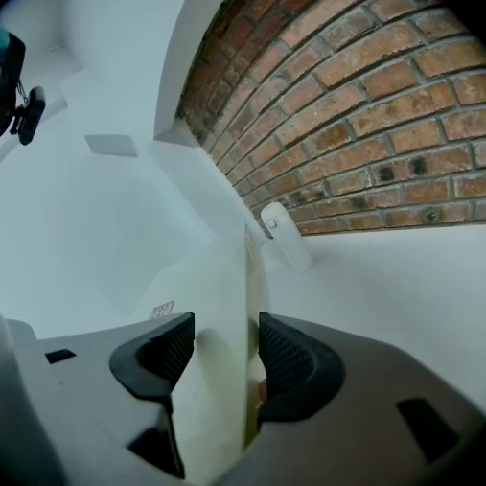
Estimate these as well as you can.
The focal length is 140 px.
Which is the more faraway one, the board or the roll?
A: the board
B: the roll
B
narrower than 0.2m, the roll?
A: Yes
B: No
A
